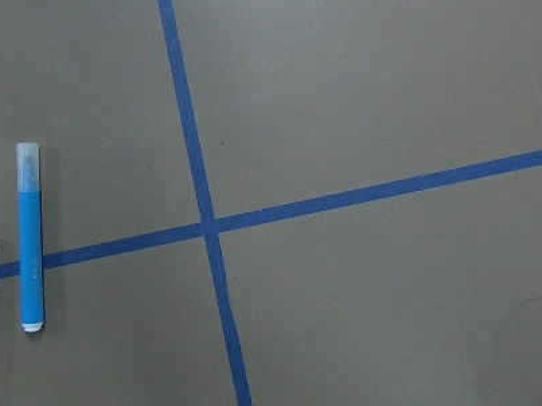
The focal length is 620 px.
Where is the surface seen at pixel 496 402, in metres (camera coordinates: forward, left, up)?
(0.438, -0.150, -0.133)

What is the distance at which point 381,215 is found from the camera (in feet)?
1.45

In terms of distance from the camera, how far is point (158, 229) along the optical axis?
1.429 ft

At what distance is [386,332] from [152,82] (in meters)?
0.24

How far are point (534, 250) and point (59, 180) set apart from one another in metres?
0.33

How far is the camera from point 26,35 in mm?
437

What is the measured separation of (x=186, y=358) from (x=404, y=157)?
0.676 ft

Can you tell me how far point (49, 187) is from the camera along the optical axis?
1.425 feet

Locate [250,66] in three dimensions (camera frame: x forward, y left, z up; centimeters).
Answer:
(44.1, 1.4, 9.8)

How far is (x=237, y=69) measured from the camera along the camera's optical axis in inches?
17.37

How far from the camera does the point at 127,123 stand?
1.435ft

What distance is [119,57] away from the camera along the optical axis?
0.44 meters

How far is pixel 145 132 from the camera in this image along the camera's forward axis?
438 millimetres

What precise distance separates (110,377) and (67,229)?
0.356 ft

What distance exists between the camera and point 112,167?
43.6 cm

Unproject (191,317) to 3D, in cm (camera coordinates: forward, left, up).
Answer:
(43.4, 5.6, -8.0)

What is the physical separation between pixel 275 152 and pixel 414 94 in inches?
4.15

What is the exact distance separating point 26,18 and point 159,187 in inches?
6.33
